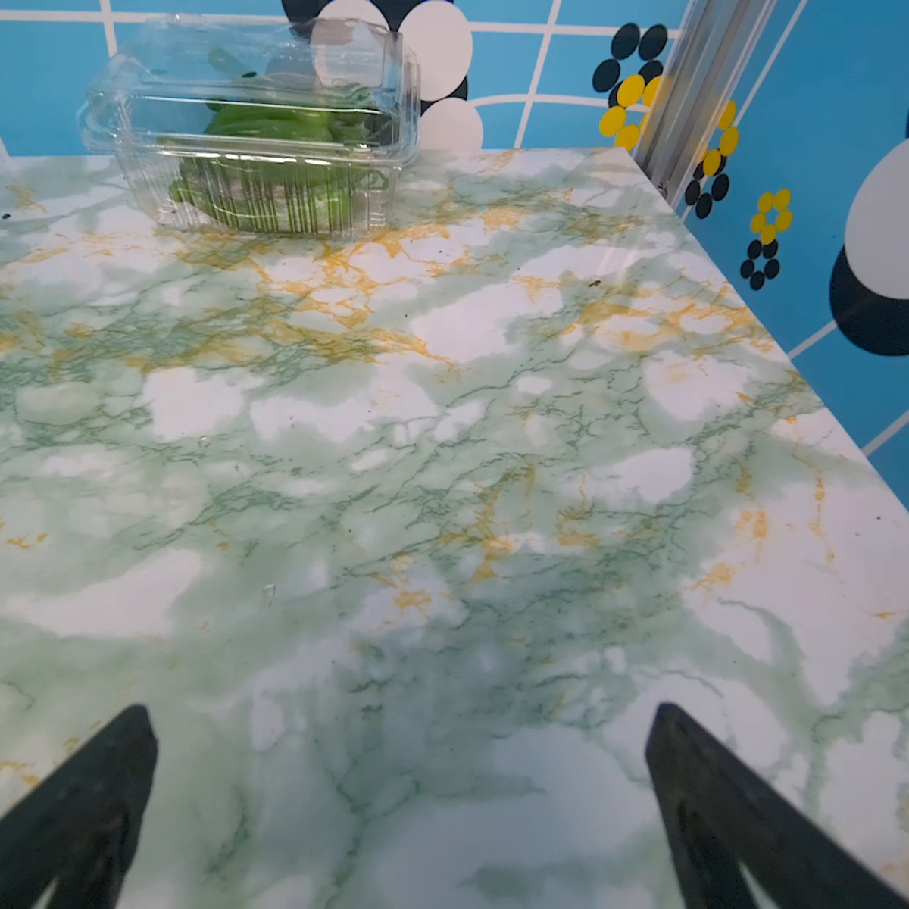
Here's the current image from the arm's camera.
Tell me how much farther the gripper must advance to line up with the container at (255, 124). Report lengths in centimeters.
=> Close to 26.0 centimeters.
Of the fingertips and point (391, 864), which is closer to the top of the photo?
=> The fingertips are nearer the top of the photo than point (391, 864).
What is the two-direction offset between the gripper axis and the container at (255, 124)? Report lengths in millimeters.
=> Move 74 millimeters left and 111 millimeters up.
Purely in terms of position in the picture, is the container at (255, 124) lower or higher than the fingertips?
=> The container at (255, 124) is higher in the picture.
